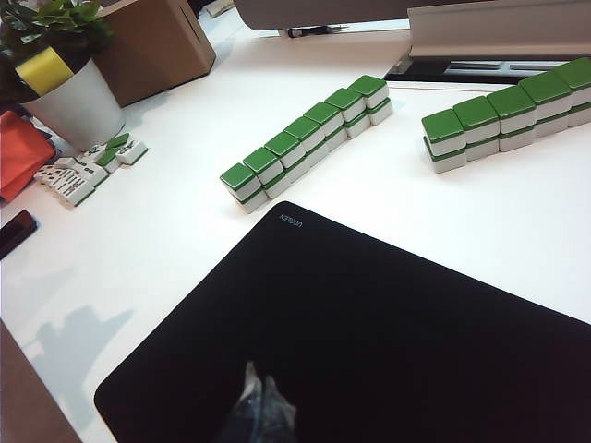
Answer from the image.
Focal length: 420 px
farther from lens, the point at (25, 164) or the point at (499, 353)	point at (25, 164)
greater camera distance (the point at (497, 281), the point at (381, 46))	point at (381, 46)
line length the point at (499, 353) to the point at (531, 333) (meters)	0.028
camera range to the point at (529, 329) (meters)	0.304
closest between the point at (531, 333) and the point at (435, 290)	point at (531, 333)
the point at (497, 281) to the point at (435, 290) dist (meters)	0.048
